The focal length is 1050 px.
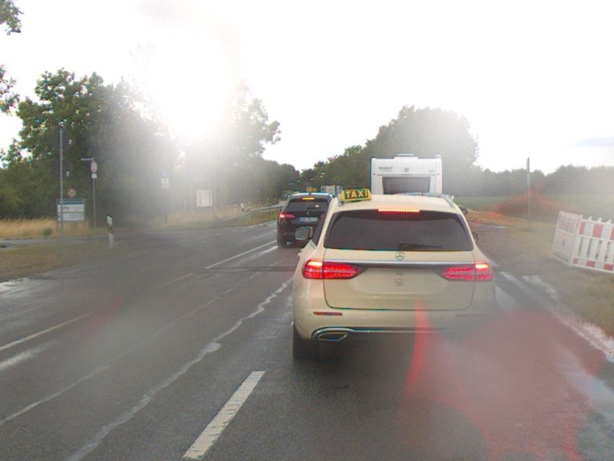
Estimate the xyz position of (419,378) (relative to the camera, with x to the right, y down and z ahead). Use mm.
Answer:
(917, 1155, 8537)

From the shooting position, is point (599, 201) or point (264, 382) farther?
point (599, 201)

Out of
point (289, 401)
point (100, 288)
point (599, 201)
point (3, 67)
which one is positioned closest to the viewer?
point (289, 401)

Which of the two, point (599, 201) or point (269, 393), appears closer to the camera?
point (269, 393)

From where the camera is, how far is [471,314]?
28.0 ft

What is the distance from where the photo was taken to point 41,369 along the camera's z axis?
955cm

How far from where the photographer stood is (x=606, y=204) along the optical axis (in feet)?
175

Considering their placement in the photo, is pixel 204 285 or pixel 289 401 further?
pixel 204 285

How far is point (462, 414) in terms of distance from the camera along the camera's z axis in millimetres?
7583

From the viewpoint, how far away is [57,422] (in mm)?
7216

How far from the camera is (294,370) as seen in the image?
9055 mm

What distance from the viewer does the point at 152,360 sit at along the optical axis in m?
9.78

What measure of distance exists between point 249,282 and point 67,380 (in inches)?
372

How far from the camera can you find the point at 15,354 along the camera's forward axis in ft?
34.3

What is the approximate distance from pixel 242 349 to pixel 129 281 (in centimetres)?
898

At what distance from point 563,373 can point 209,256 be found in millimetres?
18339

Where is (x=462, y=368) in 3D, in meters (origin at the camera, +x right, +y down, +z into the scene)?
(1.32, 1.12, 8.81)

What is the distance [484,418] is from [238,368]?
224cm

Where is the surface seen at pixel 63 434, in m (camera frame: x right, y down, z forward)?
(-1.52, 1.22, 6.82)

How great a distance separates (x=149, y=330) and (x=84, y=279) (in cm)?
932

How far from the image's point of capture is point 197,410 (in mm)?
7550

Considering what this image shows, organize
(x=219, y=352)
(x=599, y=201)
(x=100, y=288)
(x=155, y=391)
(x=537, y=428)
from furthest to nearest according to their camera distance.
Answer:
1. (x=599, y=201)
2. (x=100, y=288)
3. (x=219, y=352)
4. (x=155, y=391)
5. (x=537, y=428)

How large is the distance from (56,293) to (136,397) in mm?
9831
